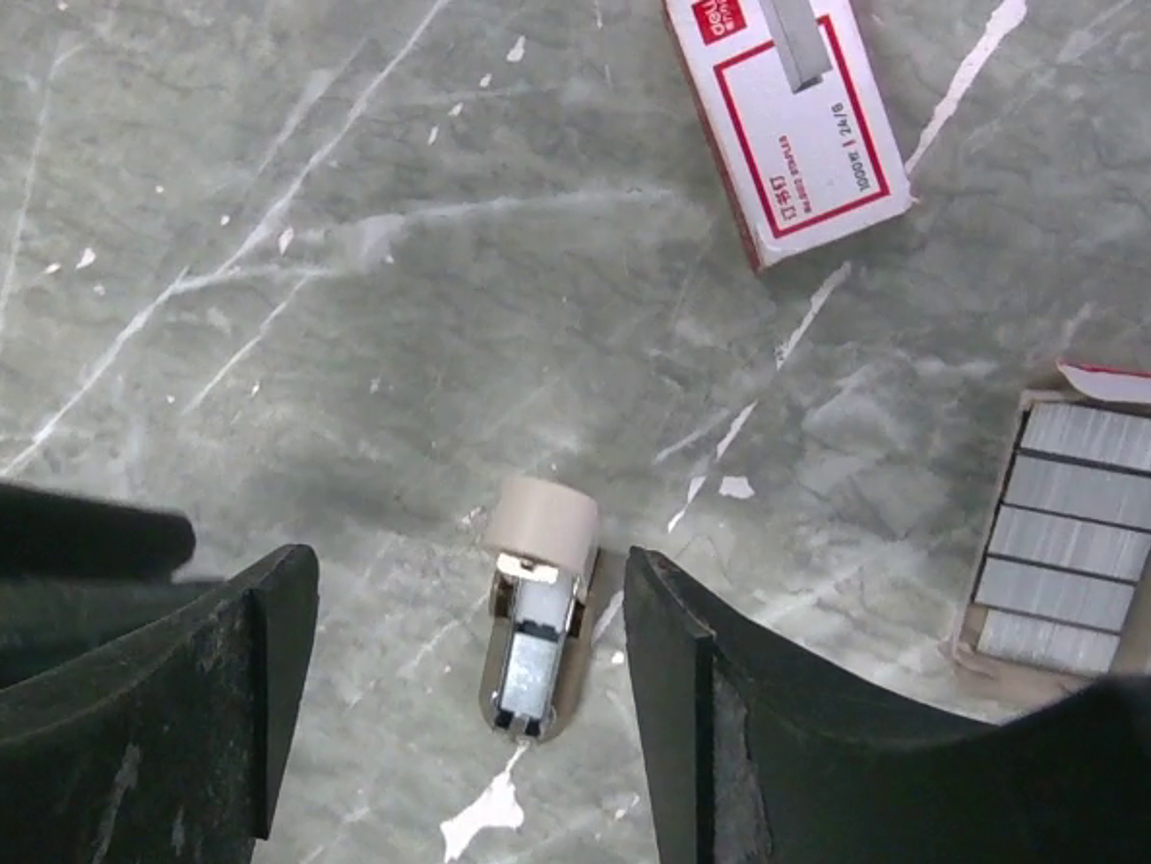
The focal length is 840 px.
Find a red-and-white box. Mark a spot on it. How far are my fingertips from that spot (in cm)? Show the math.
Where the fingertips would meet: pixel (469, 566), depth: about 14.9 cm
Red-and-white box: pixel (803, 144), depth: about 19.3 cm
Forward = object depth - fingertip depth = 19.3 - 14.9 = 4.4 cm
Right of the fingertips: about 7.5 cm
Down from the fingertips: about -9.2 cm
Total distance = sqrt(forward^2 + right^2 + down^2) = sqrt(4.4^2 + 7.5^2 + (-9.2)^2) = 12.7 cm
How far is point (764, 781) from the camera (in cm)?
6.8
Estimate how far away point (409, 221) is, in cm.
23.4
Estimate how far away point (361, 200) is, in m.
0.236
